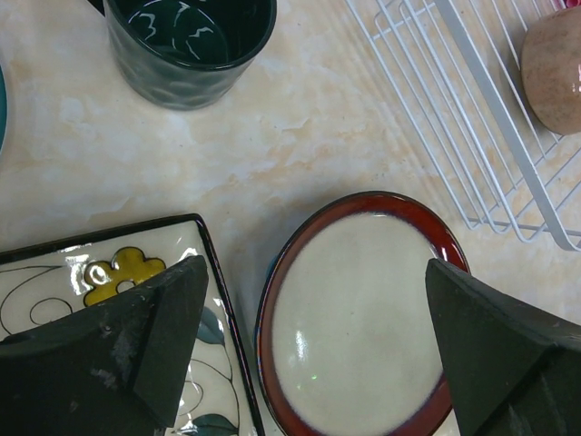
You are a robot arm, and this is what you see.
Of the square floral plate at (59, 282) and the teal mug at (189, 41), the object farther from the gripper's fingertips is the teal mug.
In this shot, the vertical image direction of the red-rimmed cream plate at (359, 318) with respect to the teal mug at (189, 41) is down.
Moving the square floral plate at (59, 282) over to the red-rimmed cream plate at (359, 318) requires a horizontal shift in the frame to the right.
